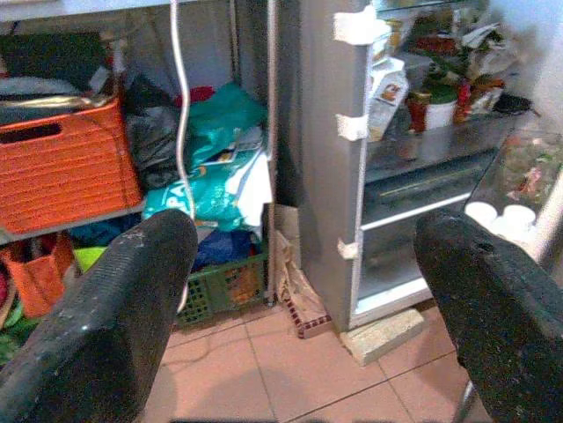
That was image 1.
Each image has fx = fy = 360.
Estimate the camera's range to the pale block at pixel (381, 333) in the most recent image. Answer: 34.3 inches
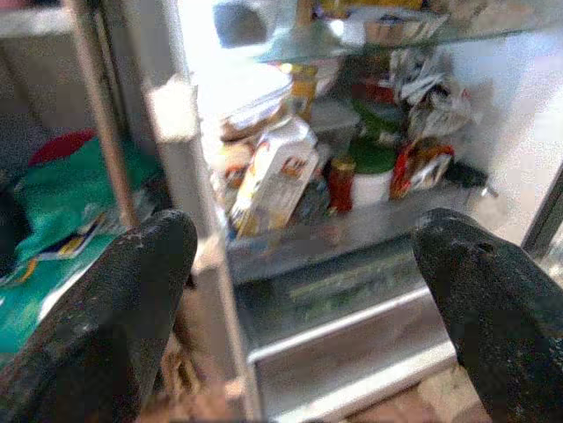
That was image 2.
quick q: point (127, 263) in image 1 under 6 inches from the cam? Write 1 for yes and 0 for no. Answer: 1
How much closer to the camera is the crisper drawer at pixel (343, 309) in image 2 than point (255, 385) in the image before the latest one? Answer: 11.0 inches
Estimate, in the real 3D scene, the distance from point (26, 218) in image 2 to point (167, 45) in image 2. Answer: 16.8 inches
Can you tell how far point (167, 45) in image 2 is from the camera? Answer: 9.3 inches
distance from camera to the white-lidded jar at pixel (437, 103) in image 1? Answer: 30.2 inches
